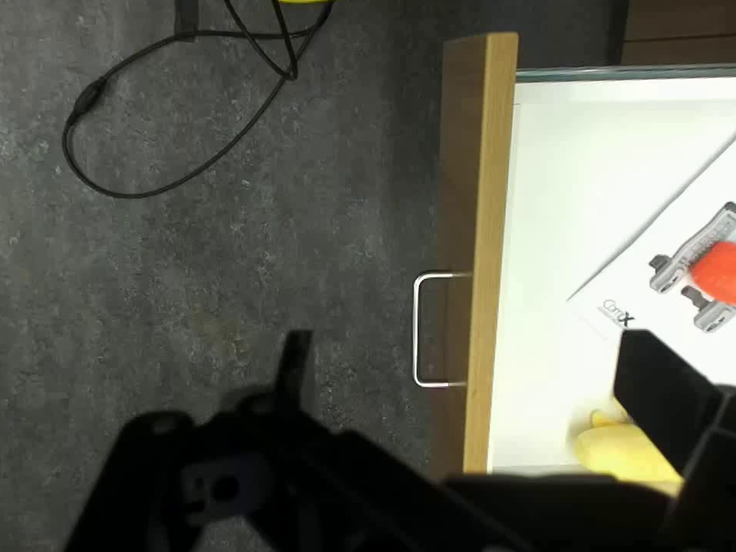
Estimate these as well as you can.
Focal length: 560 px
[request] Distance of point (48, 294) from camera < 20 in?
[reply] No
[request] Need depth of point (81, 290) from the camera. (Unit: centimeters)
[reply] 127.5 cm
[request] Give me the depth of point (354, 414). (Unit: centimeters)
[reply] 141.5 cm
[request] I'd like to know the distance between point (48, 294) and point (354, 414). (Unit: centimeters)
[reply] 77.7 cm
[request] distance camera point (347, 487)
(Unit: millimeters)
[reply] 85 mm
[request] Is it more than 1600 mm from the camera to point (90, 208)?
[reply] No
